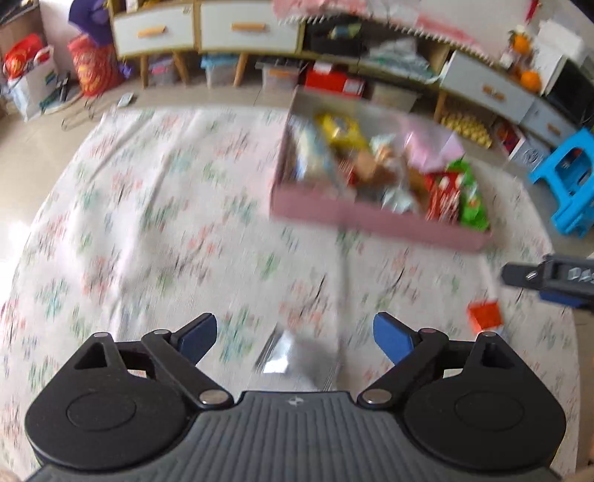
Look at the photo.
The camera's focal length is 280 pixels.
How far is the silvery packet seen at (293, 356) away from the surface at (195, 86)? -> 1.124 m
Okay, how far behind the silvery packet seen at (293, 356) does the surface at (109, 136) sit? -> 0.100 m
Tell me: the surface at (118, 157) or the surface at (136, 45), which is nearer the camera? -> The surface at (118, 157)
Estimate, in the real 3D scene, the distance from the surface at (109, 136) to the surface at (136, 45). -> 0.826 m
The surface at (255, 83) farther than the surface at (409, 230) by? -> 0.707 m
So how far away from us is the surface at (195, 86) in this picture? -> 0.931 m
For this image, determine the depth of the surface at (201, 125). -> 0.321 m
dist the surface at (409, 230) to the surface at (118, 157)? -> 0.351 m
